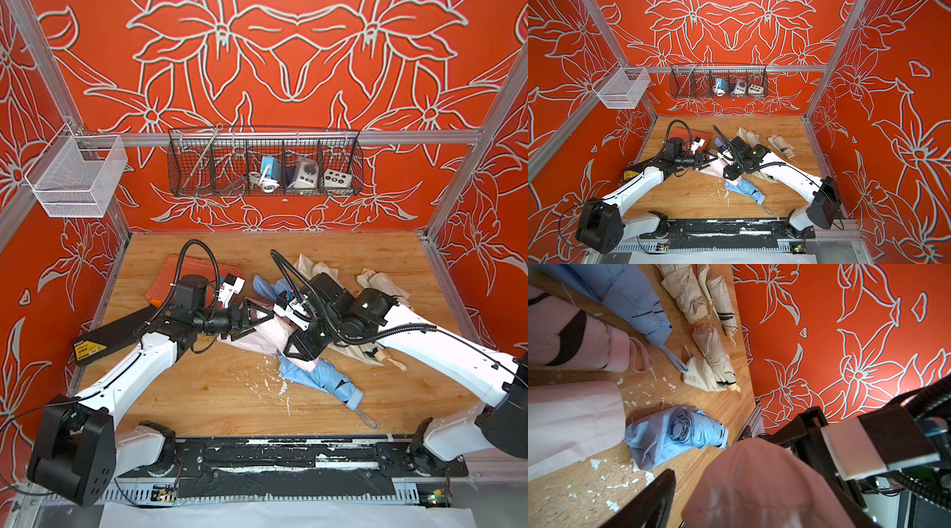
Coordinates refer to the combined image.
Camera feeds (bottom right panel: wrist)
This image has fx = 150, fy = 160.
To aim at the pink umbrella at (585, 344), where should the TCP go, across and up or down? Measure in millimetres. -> 163 to the left and 60 up
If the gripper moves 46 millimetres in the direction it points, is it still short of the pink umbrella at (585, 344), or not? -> yes
